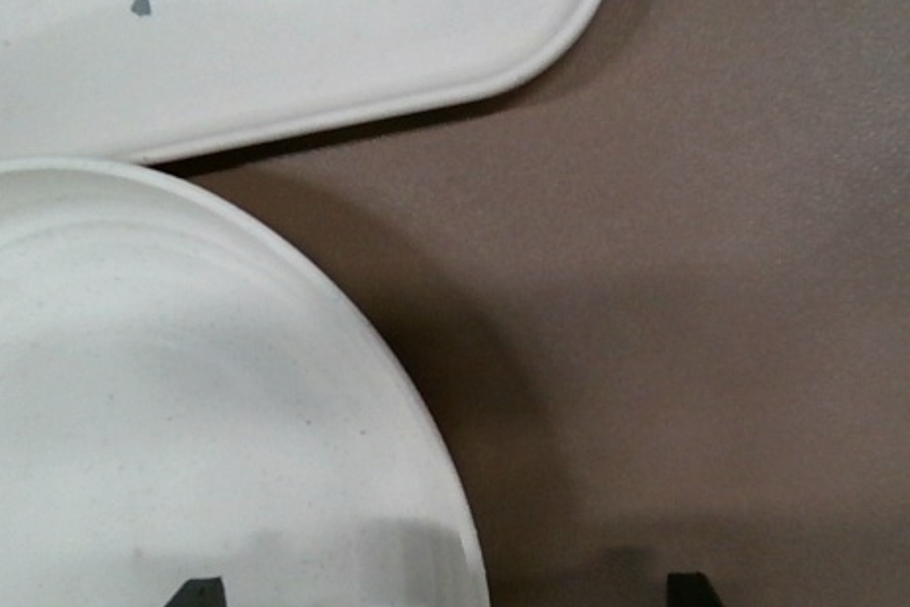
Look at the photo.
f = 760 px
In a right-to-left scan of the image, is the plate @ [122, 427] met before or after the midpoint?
after
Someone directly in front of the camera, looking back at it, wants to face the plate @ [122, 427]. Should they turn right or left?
right
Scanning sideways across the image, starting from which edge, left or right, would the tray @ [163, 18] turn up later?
right
